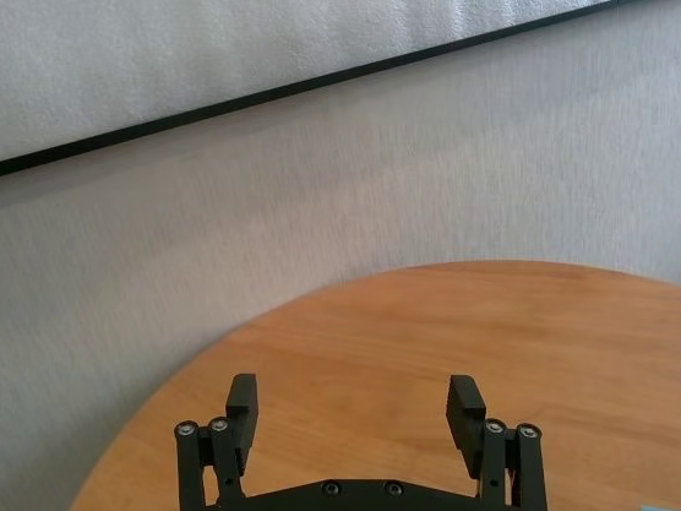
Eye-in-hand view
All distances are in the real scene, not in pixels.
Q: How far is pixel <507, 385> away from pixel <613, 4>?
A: 64.3 cm
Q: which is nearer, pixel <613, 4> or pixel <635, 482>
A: Pixel <635, 482>
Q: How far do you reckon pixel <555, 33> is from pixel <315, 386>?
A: 62.7 cm
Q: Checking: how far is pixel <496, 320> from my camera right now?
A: 48.0 cm
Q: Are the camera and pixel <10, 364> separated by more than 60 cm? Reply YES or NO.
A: NO
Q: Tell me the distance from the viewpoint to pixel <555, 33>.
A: 72.1 cm
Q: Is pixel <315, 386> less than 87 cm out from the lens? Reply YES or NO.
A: YES
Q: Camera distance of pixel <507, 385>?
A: 39.6 cm
